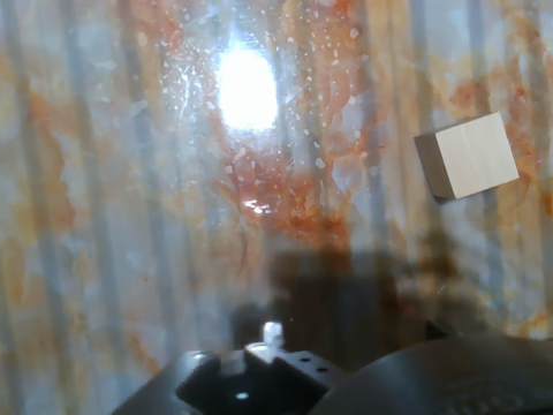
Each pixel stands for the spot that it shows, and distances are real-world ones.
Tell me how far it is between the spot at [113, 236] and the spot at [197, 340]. Best guess: 110 mm.
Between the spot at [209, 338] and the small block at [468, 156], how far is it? My estimate is 248 mm.
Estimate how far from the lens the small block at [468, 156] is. Around 377 mm.
